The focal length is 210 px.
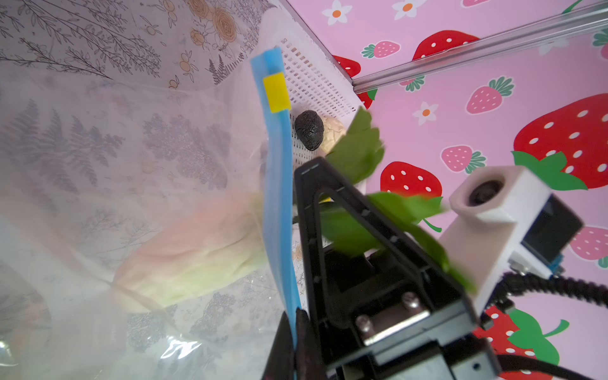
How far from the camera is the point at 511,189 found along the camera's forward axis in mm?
110

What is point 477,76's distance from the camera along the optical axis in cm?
54.2

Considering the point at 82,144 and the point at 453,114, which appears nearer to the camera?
the point at 82,144

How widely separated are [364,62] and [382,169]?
1.005ft

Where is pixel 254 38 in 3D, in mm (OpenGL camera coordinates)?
(-69, 256, -360)

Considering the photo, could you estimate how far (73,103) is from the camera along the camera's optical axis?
0.645 ft

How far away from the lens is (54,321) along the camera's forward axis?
0.193 meters

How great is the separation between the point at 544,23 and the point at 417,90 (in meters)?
0.249

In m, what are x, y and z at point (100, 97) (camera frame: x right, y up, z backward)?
(-0.193, 0.095, -0.212)

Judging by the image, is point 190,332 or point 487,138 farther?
point 487,138

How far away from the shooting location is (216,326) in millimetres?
326

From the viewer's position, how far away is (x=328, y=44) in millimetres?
568

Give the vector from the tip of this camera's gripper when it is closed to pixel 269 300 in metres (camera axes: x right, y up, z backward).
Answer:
(-0.050, -0.134, -0.321)

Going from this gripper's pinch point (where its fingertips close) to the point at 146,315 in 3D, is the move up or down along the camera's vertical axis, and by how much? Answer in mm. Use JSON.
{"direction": "down", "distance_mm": 77}

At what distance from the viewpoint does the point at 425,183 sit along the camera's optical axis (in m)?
0.607

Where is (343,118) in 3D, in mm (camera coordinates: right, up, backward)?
(116, 182, -509)

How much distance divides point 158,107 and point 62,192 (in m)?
0.122

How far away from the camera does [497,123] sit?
51.5 cm

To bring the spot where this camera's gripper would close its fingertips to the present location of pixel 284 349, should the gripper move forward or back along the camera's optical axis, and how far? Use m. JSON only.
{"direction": "back", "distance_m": 0.024}

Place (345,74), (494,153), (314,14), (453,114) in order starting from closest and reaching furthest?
(314,14) → (494,153) → (453,114) → (345,74)

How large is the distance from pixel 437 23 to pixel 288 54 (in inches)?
16.70

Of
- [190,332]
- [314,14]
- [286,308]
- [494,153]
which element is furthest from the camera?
[494,153]

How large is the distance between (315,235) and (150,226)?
0.778 feet

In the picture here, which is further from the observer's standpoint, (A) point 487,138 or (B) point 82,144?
(A) point 487,138

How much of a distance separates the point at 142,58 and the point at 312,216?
0.900 feet

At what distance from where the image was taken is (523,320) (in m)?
0.481

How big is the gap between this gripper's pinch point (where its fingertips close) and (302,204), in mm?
49
